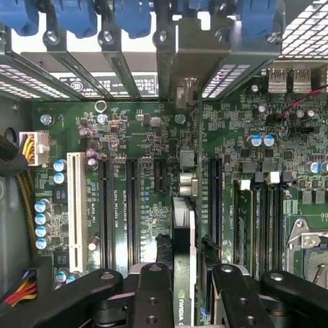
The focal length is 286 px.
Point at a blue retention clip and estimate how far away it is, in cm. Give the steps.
Position in the image: (133, 6)
Edge pixels: (114, 10), (149, 10)
Size in pixels = 149 - 114 = 35 px
Actual size: about 1.2 cm
Depth = focal length * actual size / size in pixels = 286 * 1.2 / 35 = 9.8 cm
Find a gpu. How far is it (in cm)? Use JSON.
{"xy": [185, 259], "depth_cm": 13.6}
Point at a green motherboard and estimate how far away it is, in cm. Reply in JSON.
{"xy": [152, 136], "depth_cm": 21.4}
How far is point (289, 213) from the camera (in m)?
0.219
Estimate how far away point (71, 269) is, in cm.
20.2
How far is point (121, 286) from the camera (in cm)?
9.8
